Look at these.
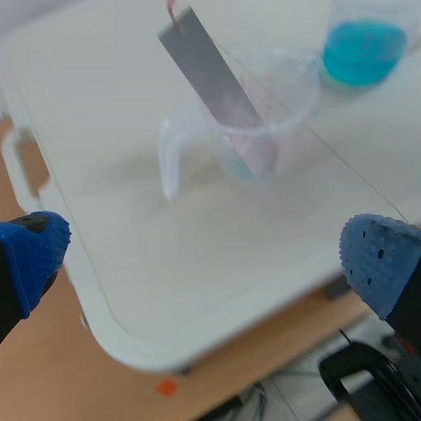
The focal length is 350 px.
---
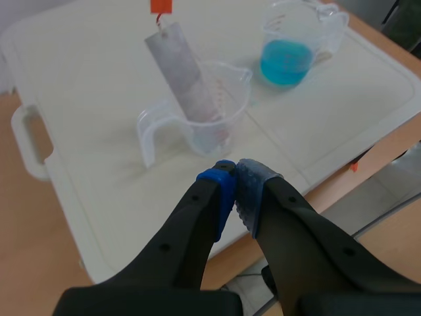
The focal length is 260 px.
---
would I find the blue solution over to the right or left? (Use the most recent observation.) right
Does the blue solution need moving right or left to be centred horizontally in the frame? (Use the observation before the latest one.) left
